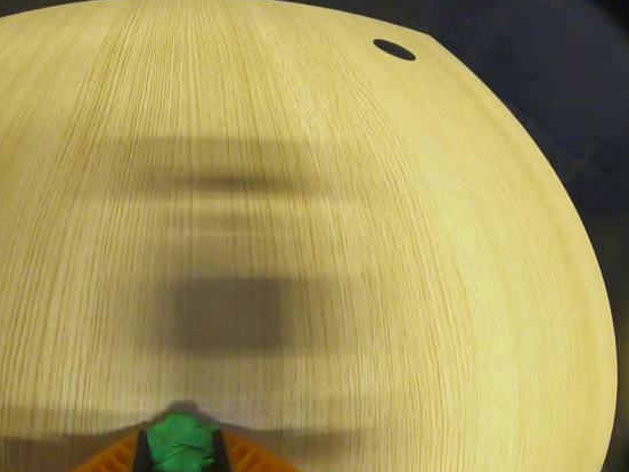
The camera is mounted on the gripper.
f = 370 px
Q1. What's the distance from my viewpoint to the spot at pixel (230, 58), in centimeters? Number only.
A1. 29.0

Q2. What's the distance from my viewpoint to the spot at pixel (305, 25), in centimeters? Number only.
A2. 38.5

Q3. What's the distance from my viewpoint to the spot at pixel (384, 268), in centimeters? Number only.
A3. 20.4

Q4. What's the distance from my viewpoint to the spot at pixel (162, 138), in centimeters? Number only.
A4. 20.9

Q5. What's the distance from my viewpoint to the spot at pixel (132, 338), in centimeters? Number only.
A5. 13.9

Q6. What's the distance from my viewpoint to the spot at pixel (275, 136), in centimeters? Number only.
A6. 23.7

